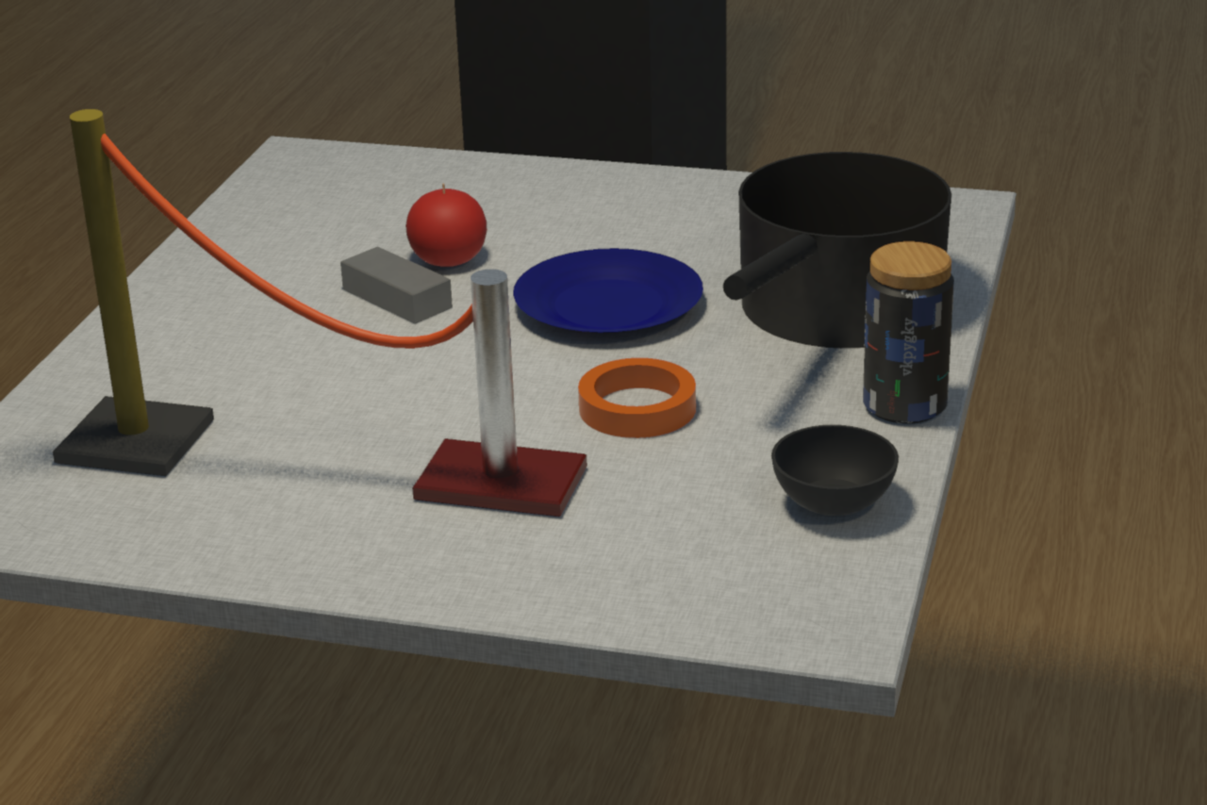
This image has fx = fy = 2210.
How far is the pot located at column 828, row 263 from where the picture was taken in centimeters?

201 centimeters

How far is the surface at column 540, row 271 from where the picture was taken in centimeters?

218 centimeters

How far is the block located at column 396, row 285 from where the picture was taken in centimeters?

212 centimeters

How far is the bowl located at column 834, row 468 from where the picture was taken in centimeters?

184 centimeters

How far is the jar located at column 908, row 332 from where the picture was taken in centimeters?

188 centimeters

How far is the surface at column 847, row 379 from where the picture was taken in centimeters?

200 centimeters

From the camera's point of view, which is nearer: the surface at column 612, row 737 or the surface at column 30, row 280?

the surface at column 612, row 737

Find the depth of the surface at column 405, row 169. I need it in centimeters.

246 centimeters

